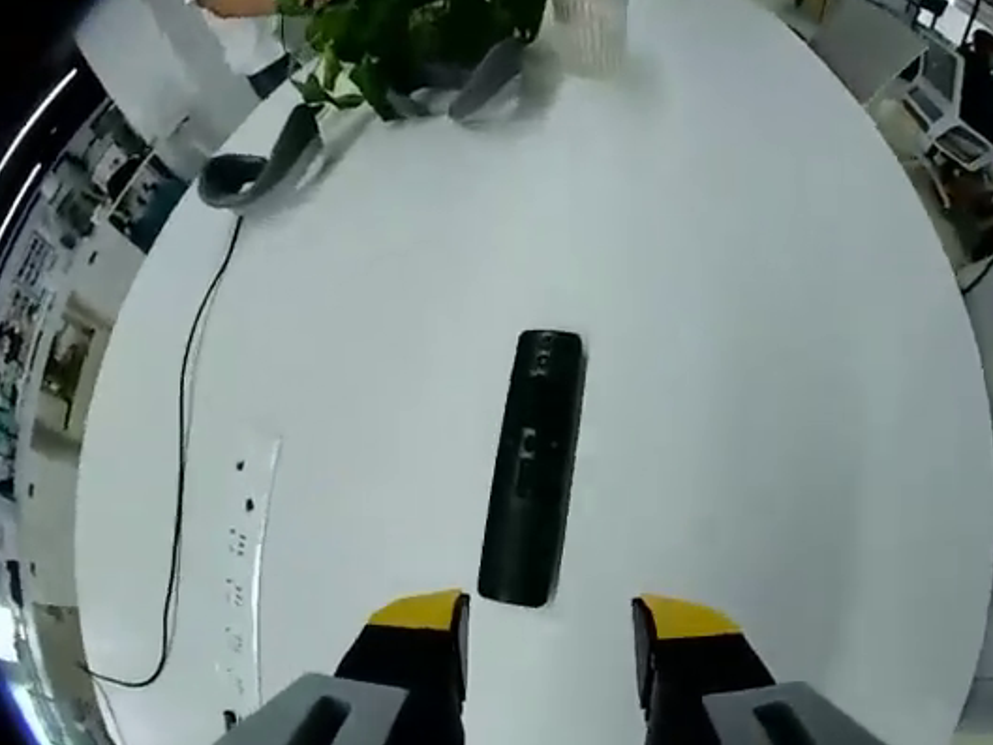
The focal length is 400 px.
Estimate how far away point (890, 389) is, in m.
0.21
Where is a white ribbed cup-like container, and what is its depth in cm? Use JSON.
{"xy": [584, 57], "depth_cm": 32.2}
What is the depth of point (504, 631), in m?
0.19
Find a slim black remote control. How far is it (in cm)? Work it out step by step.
Position in the image: (534, 460)
Endpoints: (497, 462), (569, 473)
Apparent size = √((569 - 497)² + (473 - 462)²) = 73 px
Actual size ≈ 4.0 cm
Distance from the camera = focal length × actual size / apparent size = 400 × 4.0 / 73 = 21.9 cm
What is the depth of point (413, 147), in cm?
33.1
